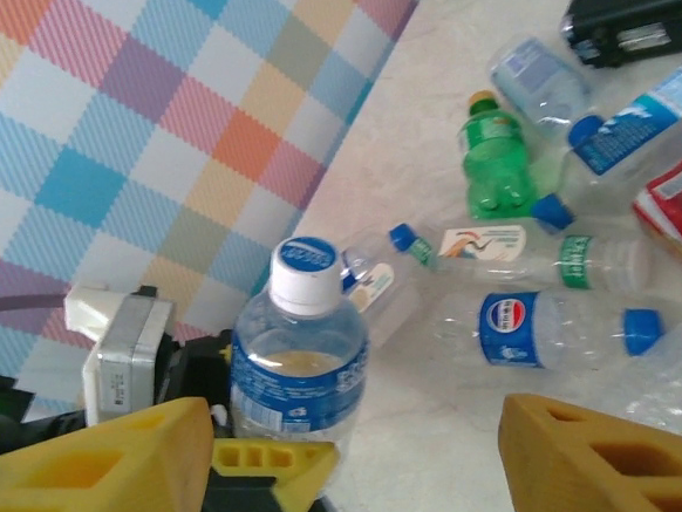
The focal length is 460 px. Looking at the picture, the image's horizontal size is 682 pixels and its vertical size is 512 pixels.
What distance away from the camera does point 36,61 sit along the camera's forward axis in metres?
0.575

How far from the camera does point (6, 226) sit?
60.4 centimetres

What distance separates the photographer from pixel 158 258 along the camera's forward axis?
0.713 meters

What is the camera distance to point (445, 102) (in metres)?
0.588

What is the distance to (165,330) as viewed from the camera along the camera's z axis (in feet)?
0.707

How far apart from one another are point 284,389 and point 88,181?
56.6 cm

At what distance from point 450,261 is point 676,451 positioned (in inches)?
12.96

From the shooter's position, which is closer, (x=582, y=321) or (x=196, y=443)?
(x=196, y=443)

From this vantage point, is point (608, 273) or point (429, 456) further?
point (429, 456)

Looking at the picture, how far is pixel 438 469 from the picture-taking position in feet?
1.269

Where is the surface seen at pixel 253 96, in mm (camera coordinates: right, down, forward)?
(-137, -251, 721)

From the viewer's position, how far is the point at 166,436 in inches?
2.90

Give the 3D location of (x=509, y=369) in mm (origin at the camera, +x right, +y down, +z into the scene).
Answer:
(138, 93, 376)

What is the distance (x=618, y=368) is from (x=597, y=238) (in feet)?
0.299

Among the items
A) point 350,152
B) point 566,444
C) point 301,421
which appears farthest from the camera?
point 350,152

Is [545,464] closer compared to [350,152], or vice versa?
[545,464]

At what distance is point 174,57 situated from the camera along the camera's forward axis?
0.651 metres

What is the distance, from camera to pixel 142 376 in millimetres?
198

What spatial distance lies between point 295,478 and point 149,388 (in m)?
0.078

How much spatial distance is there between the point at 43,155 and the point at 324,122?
42.1 cm

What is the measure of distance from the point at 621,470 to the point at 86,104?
705 millimetres

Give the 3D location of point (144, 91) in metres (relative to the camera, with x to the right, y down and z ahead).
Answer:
(-0.276, -0.231, 0.644)

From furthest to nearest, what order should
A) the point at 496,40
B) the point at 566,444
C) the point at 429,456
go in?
the point at 496,40 → the point at 429,456 → the point at 566,444
